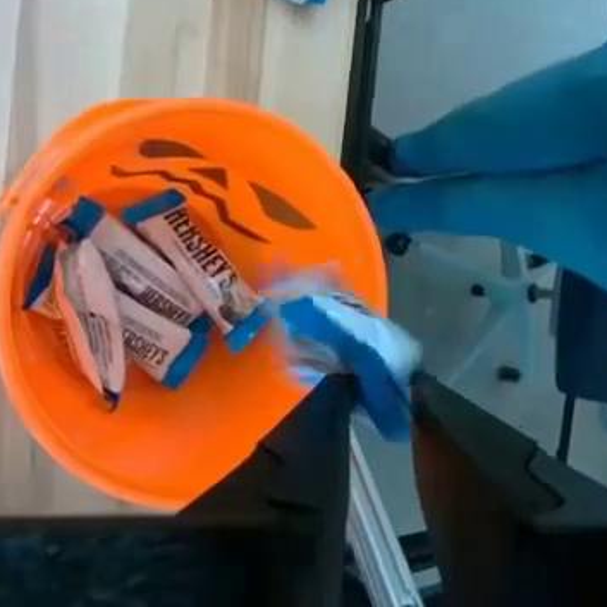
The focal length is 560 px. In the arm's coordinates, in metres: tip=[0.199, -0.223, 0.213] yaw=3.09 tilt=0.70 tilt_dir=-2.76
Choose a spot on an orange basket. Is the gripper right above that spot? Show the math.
Orange basket: at (86, 439)
Going straight down, the gripper lands at: (376, 398)
Gap right in the picture ≈ -0.026 m
Gap up in the picture ≈ -0.033 m
Picture right, in the arm's axes = (cos(yaw), sin(yaw)) = (cos(3.09), sin(3.09)) = (-0.999, 0.052)
Picture up, in the arm's axes = (-sin(yaw), cos(yaw)) = (-0.052, -0.999)
Move = gap right × picture right + gap up × picture up = -0.026 × (-0.999, 0.052) + (-0.033) × (-0.052, -0.999) = (0.028, 0.032) m
Goal = tip + move = (0.199, -0.223) + (0.028, 0.032) = (0.227, -0.191) m
Distance to move = √(0.028² + 0.032²) = 0.043 m
Lined up (within 0.02 m)? 0.043 ≥ 0.02, so no
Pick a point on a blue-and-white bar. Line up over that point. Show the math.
Blue-and-white bar: at (344, 341)
Going straight down, the gripper lands at: (376, 398)
Gap right in the picture ≈ -0.003 m
Gap up in the picture ≈ 0.011 m
Picture right, in the arm's axes = (cos(yaw), sin(yaw)) = (cos(3.09), sin(3.09)) = (-0.999, 0.052)
Picture up, in the arm's axes = (-sin(yaw), cos(yaw)) = (-0.052, -0.999)
Move = gap right × picture right + gap up × picture up = -0.003 × (-0.999, 0.052) + 0.011 × (-0.052, -0.999) = (0.002, -0.011) m
Goal = tip + move = (0.199, -0.223) + (0.002, -0.011) = (0.201, -0.234) m
Distance to move = √(0.002² + (-0.011)²) = 0.011 m
Lined up before the move (within 0.02 m)? 0.011 < 0.02, so yes
